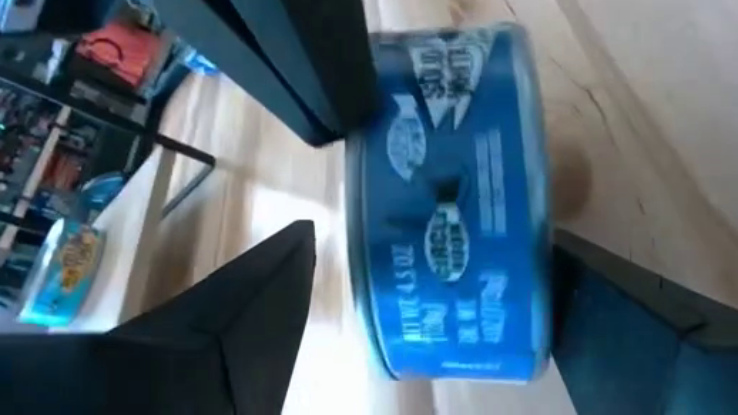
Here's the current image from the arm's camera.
Query: Please say whether the blue label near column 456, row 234 appears left or right of the teal-labelled tin near column 57, row 285 in the photo.
Result: Right
Query: To reach the blue label, which is stationary, would the teal-labelled tin near column 57, row 285 move closer to the camera or farther from the camera?
Result: Closer
